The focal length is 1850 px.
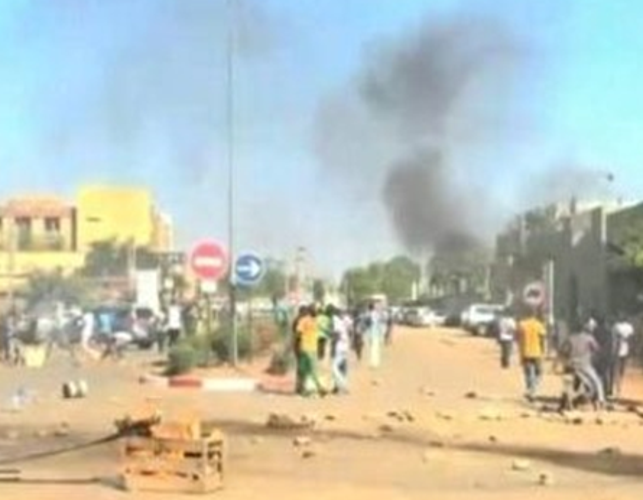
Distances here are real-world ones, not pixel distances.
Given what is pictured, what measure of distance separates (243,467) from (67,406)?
34.6ft

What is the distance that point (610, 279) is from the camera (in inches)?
2524

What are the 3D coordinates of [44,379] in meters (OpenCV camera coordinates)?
(-5.73, 2.67, 38.20)

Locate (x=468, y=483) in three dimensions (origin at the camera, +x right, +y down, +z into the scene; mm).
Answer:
(1262, 1997, 15818)

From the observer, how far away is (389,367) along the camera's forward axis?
1698 inches

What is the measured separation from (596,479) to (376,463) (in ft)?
7.50

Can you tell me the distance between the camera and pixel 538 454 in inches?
752

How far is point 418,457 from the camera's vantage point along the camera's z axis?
18.3 m

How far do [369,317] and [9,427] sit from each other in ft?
79.6

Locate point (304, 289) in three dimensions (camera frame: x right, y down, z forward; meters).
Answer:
(-0.63, 1.45, 67.55)

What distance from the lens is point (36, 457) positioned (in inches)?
701

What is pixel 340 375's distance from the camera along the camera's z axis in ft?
105

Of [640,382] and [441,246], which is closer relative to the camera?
[441,246]

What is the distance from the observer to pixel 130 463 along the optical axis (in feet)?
48.3

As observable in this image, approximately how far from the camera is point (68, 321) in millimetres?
55406

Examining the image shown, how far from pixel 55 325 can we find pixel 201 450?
1740 inches

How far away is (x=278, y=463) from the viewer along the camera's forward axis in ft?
57.2

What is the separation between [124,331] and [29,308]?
7.60 m

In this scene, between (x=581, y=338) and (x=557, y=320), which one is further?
(x=557, y=320)

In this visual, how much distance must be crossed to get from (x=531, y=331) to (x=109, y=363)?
68.8 feet

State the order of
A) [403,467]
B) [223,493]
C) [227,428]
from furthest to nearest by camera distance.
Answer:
[227,428]
[403,467]
[223,493]

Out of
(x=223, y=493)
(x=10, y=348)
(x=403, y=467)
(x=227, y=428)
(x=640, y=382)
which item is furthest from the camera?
(x=10, y=348)

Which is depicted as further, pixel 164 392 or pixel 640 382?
pixel 640 382
